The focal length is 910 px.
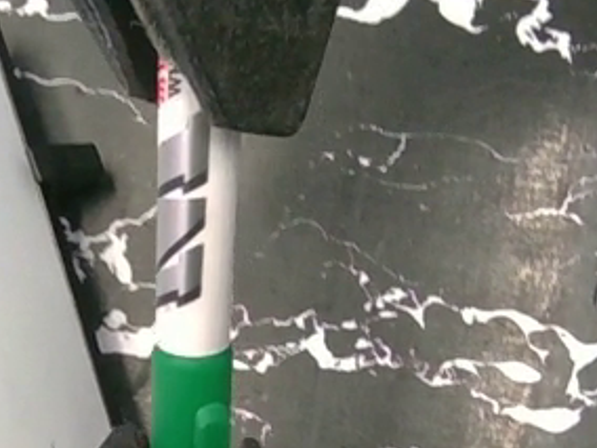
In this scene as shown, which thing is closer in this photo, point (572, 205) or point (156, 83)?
point (156, 83)

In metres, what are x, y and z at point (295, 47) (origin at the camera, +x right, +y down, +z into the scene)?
(-0.001, -0.019, 0.102)

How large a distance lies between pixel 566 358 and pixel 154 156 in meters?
0.171

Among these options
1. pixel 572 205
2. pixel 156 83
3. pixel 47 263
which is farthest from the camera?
pixel 572 205

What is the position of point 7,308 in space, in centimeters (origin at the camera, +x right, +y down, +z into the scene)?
(-9.6, 2.7, 29.0)

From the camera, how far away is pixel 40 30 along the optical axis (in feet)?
1.206

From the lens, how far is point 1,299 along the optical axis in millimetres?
289

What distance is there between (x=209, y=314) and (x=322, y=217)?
239mm

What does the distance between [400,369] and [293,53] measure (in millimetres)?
249

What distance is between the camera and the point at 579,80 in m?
0.360

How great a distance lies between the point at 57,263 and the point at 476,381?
158mm

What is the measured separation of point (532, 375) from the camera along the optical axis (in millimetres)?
337

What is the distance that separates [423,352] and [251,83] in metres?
0.252

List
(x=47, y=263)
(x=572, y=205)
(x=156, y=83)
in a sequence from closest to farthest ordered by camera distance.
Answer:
(x=156, y=83) → (x=47, y=263) → (x=572, y=205)

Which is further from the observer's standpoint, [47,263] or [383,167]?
[383,167]

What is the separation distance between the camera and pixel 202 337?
112 mm

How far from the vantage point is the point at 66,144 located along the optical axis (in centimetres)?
32.9

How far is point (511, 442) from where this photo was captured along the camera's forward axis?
0.332 meters

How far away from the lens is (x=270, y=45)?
100 millimetres

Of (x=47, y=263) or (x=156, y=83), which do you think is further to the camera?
(x=47, y=263)

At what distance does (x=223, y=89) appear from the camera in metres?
0.099

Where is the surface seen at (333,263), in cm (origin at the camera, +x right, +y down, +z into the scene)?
(1.2, 1.6, 34.6)
